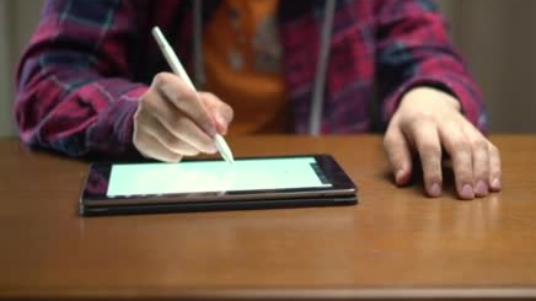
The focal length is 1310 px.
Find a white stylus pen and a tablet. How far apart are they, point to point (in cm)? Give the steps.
White stylus pen: pixel (188, 81), depth: about 120.4 cm
Tablet: pixel (215, 184), depth: about 115.1 cm
Gap across the image: about 9.9 cm
Depth gap = 120.4 - 115.1 = 5.3 cm
Total distance = sqrt(gap across the image^2 + depth gap^2) = sqrt(9.9^2 + 5.3^2) = 11.2 cm
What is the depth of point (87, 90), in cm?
142.0
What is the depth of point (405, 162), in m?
1.23
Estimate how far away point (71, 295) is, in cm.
92.0
